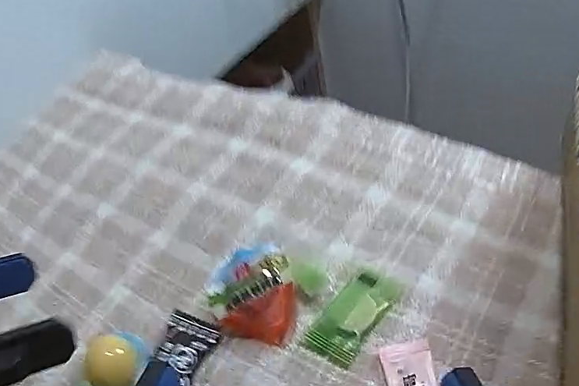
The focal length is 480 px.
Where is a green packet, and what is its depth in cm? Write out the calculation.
Pixel: (352, 317)
Edges: (322, 355), (380, 274)
Span in the image = sqrt((380 - 322)**2 + (355 - 274)**2) = 100 px
Actual span ~ 4.6 cm
Distance from the camera = focal length * actual span / span in the image = 480 * 4.6 / 100 = 22.1 cm
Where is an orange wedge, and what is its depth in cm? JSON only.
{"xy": [265, 317], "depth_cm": 20.4}
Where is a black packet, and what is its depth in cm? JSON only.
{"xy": [188, 351], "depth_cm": 20.3}
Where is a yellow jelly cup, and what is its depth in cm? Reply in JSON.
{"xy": [110, 363], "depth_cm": 19.6}
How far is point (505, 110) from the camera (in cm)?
63.8
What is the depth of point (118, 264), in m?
0.247
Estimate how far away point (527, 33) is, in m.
0.524
